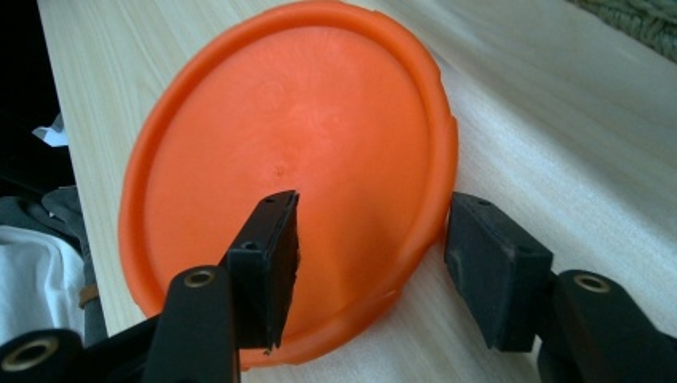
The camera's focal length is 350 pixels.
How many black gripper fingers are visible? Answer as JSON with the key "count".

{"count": 2}

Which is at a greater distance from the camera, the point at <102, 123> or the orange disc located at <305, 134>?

I think the point at <102, 123>.

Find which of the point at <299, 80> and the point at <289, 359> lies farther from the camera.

That would be the point at <299, 80>.

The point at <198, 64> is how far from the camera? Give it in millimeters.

I'd say 173 millimeters.

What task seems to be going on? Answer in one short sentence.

The gripper seems to be grasping or releasing a round orange object by its edge.

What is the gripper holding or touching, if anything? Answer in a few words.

The rim of an orange disc

